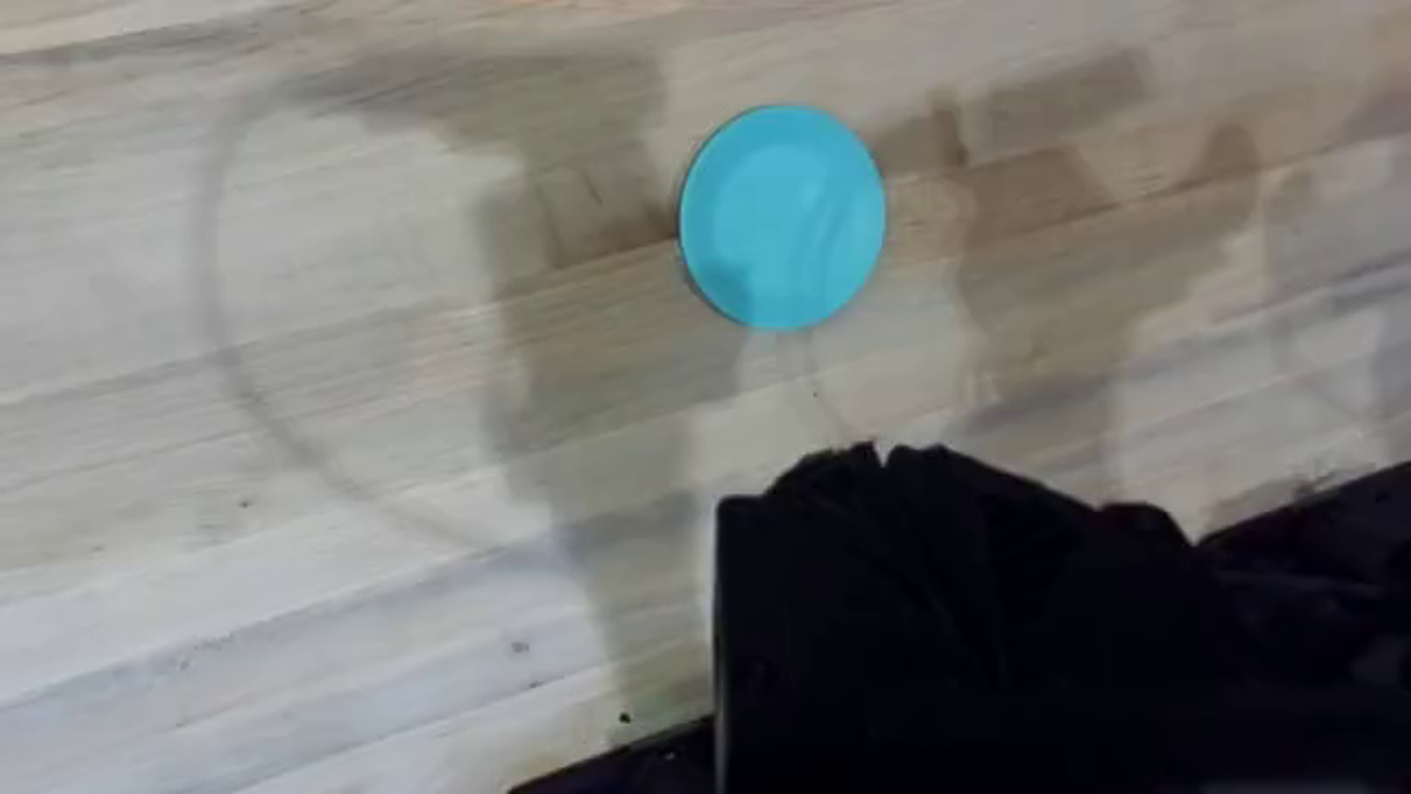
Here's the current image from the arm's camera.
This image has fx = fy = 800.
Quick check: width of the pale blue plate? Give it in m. 0.114 m
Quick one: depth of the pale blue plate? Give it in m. 0.424 m
